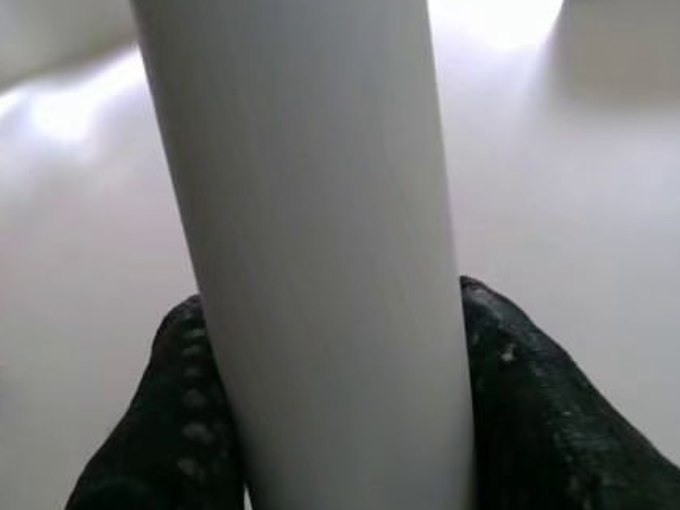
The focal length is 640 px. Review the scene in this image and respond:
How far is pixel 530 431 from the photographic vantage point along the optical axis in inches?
2.56

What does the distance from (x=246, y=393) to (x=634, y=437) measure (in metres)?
0.038

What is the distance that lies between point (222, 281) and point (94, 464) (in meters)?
0.024

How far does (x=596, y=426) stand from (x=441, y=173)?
0.029m

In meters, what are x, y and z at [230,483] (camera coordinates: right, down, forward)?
(-0.012, 0.024, 0.067)

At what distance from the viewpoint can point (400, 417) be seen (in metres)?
0.064

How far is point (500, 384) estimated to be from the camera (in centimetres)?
7.1

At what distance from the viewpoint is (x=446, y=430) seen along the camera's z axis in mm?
67

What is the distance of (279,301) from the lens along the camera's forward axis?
0.061 meters

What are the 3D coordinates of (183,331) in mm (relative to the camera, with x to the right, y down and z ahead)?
(-19, 10, 78)

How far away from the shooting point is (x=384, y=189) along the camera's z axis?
0.061 metres

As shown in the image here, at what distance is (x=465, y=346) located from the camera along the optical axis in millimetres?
72

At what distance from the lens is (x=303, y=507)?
0.068 metres

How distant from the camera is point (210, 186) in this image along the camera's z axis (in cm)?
6.1

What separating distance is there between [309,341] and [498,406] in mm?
23

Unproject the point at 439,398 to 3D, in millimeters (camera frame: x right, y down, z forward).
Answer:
(10, 15, 66)
